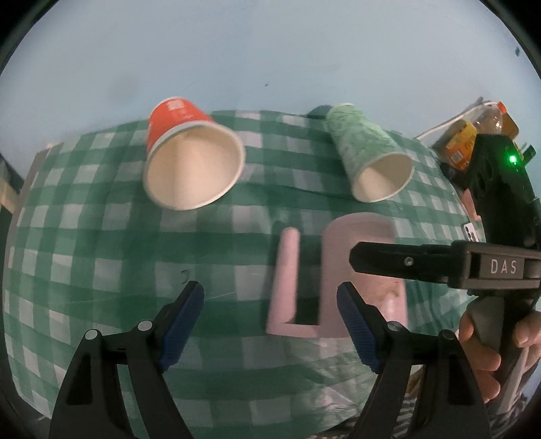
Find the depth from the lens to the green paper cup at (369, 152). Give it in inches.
7.4

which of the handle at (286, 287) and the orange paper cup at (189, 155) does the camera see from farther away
orange paper cup

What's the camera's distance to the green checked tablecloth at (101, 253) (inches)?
5.9

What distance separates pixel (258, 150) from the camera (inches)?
9.5

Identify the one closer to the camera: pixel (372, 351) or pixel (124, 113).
pixel (372, 351)

